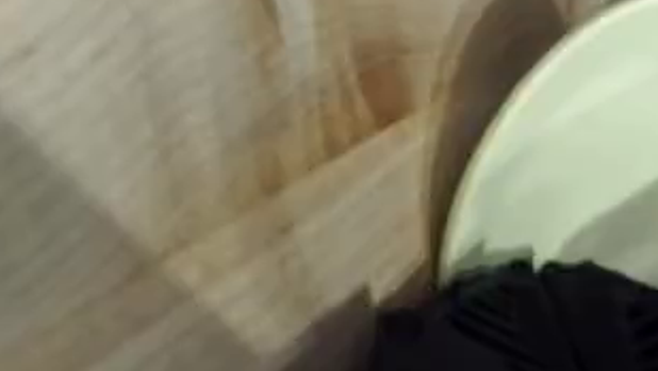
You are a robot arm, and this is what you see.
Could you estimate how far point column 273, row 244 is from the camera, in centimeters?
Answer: Roughly 13.0 centimeters.
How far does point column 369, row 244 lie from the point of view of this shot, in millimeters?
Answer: Roughly 157 millimeters.
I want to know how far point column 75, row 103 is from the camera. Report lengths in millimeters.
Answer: Roughly 94 millimeters.
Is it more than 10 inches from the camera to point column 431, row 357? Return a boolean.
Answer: False
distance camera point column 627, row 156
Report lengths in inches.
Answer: Roughly 7.9 inches.
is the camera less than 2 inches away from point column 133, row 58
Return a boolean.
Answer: False
